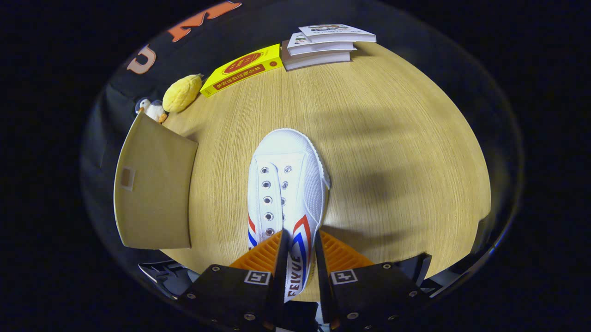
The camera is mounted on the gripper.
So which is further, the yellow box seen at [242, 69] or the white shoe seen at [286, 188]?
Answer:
My answer is the yellow box.
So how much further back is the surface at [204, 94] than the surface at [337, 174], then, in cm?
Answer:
by 16.0cm
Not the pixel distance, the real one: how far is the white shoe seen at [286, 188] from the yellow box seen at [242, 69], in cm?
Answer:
Somewhere around 36.6cm.
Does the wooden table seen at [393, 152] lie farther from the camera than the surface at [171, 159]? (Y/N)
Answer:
N.
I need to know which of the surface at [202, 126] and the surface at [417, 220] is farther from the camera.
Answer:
the surface at [202, 126]
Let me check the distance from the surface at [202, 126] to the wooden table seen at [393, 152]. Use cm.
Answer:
It's about 39.5cm.
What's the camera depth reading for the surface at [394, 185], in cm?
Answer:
Close to 14.1cm.
